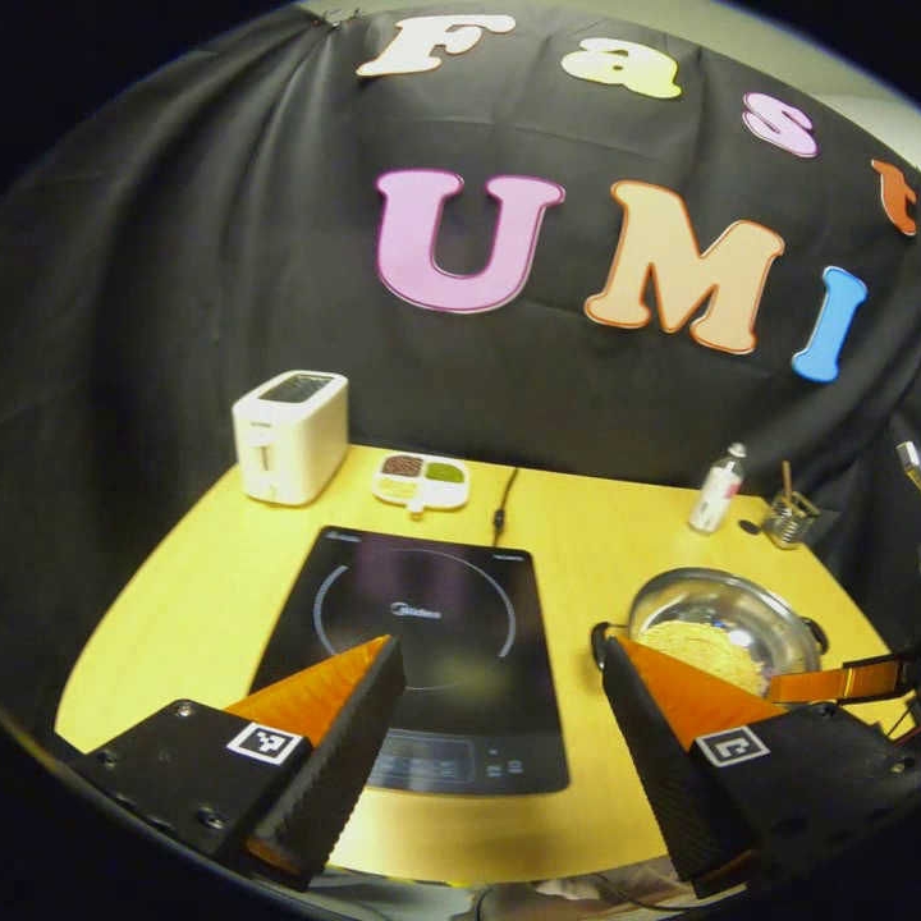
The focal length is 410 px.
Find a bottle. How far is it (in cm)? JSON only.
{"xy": [718, 489], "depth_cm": 62.9}
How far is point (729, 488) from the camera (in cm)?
62.1
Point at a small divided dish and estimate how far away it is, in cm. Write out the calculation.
Position in the image: (421, 482)
Endpoints: (373, 480), (470, 487)
Size in the image = sqrt((470 - 373)**2 + (487 - 480)**2) = 97 px
Physical size ~ 16.2 cm
Distance = focal length * physical size / size in the image = 410 * 16.2 / 97 = 68.5 cm
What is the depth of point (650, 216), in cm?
52.3
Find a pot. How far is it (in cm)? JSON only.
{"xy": [725, 627], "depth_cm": 42.2}
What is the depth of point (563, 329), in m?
0.649
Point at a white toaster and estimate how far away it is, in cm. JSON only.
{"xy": [291, 435], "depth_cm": 49.5}
